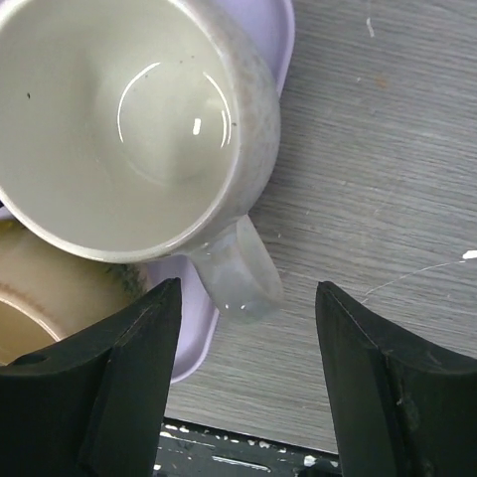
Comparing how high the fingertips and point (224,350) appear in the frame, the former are higher.
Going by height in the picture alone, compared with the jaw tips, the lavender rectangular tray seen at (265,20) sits higher.
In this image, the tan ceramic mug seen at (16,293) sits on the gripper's left.
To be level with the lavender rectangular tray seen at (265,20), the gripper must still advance 10.2 cm.
